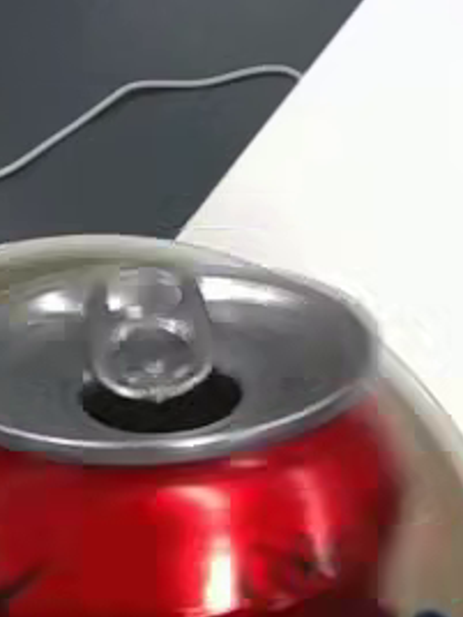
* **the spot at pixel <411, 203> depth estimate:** 46.5 centimetres
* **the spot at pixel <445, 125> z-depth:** 47.2 centimetres
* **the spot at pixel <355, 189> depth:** 46.2 centimetres
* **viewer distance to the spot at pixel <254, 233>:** 45.2 centimetres
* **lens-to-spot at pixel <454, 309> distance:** 46.1 centimetres
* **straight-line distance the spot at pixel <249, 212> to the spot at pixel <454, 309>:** 11.4 centimetres
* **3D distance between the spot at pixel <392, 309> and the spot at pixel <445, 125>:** 9.8 centimetres
